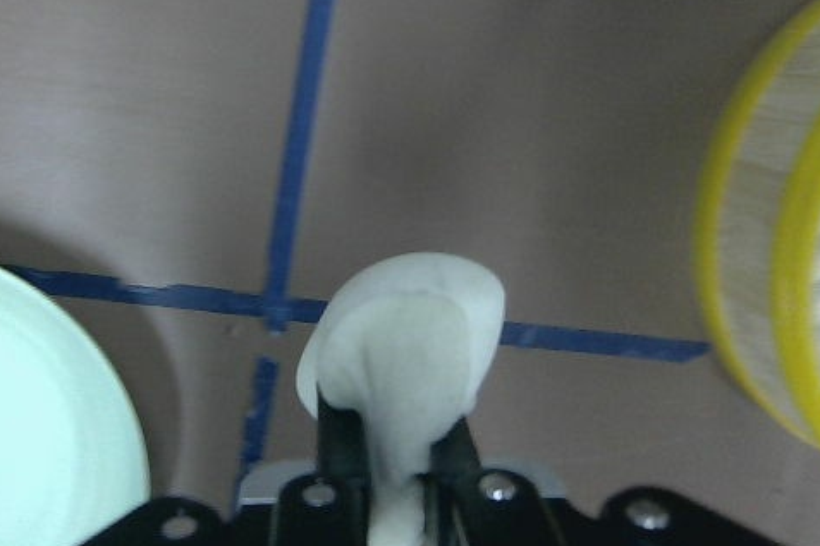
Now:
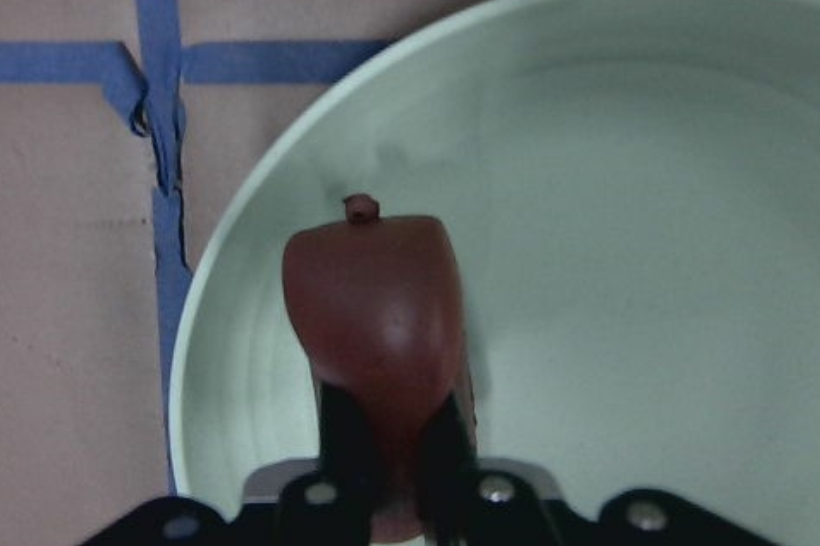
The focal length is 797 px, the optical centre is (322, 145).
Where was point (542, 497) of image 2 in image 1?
on the gripper
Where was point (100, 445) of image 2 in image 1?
out of view
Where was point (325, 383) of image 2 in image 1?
on the gripper
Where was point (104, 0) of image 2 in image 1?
out of view
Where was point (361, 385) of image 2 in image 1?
moved
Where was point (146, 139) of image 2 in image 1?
out of view
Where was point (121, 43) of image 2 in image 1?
out of view
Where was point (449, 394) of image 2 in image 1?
on the gripper
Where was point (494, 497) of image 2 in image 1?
on the gripper
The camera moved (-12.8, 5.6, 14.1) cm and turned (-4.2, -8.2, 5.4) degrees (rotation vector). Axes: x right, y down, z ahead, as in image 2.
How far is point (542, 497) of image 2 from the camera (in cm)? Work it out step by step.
In image 1: it moves with the camera, so can't triangulate
Depth by eye ≈ 11.6 cm
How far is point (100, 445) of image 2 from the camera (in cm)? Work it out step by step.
In image 1: out of view, so can't triangulate
Depth by eye ≈ 21.5 cm
